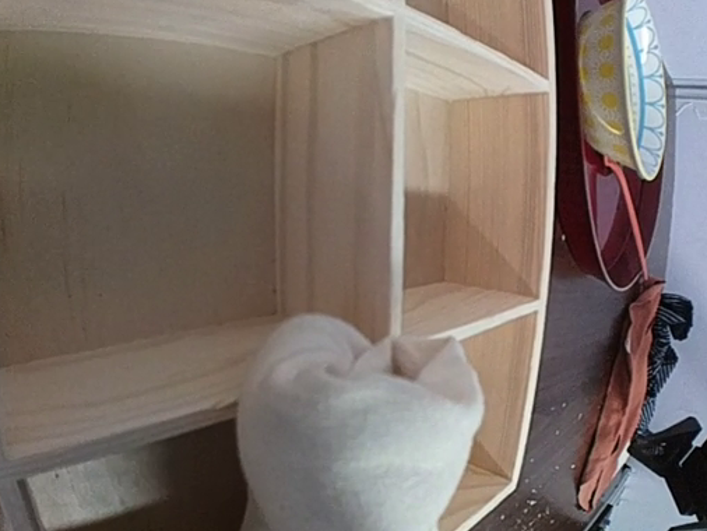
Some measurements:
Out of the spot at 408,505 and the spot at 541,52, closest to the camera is the spot at 408,505.
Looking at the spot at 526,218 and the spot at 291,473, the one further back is the spot at 526,218.
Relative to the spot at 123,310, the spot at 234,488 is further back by 0.031m.
